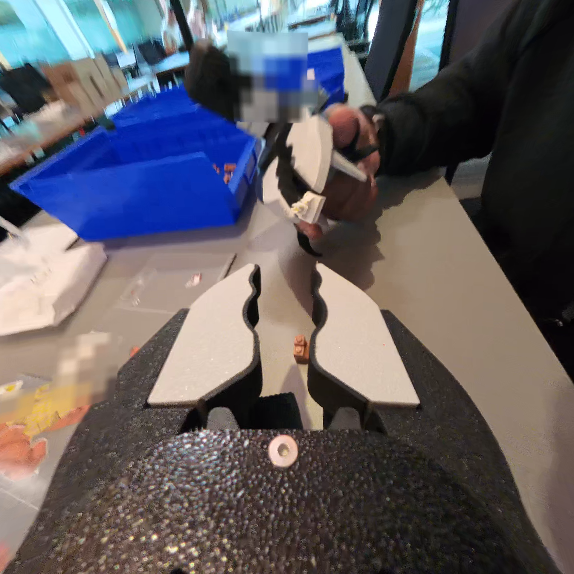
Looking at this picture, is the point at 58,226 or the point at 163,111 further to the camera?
the point at 163,111

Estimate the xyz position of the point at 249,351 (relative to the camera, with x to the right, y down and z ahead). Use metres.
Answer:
(-0.012, 0.020, 0.075)

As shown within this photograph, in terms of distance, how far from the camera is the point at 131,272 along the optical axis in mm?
321

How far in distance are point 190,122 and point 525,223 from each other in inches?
19.21

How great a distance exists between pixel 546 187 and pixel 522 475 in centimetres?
20.2

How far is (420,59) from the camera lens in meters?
3.10

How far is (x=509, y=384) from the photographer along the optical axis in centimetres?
16.3

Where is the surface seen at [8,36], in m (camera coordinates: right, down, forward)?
(-4.490, -4.037, 3.883)

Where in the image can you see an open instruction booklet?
(39, 413)

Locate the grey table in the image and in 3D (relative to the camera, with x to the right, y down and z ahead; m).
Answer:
[435, 279], at (0.140, -0.007, 0.228)

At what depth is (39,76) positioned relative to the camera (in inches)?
83.20

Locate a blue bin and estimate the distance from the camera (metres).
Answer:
[140,186], 0.299 metres

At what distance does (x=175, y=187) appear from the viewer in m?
0.30

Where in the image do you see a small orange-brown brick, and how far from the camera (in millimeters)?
(300, 349), 192 millimeters

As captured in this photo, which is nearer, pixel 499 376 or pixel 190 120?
pixel 499 376

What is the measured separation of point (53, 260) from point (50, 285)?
51 millimetres

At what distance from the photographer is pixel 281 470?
4.7 centimetres

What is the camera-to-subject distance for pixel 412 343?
0.08 meters

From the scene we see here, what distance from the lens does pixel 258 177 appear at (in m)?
0.25

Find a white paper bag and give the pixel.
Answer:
[40,279]

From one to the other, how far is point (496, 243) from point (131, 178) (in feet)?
1.34

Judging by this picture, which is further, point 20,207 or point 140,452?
point 20,207
